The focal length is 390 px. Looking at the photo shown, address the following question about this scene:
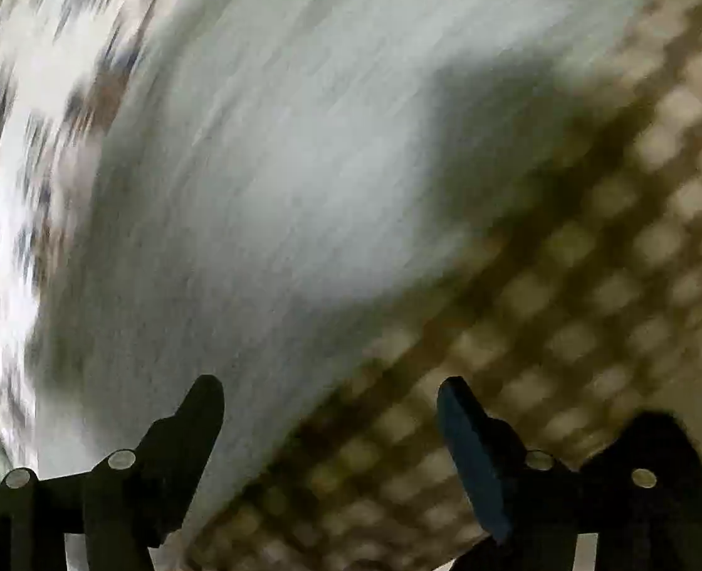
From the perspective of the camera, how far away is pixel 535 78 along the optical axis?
145 millimetres

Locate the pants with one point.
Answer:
(270, 138)

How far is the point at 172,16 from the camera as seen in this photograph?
232 mm

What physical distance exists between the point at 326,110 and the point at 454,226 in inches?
3.58

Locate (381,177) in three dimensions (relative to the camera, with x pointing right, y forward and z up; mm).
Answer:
(15, 183, 53)

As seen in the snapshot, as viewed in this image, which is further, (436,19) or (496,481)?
(436,19)

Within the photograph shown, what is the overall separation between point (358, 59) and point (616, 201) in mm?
144

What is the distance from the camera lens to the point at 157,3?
0.787 ft

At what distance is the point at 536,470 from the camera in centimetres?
6.8

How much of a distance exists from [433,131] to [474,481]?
15.0cm

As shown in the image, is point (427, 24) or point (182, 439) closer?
point (182, 439)

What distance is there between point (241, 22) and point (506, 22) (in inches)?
6.62

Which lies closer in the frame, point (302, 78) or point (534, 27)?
point (534, 27)

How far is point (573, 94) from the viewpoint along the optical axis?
13.9cm

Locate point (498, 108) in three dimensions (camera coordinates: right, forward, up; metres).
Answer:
(0.069, 0.155, 0.081)

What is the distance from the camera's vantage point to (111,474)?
59mm

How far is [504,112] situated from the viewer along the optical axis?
6.07 inches

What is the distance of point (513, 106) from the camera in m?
0.152
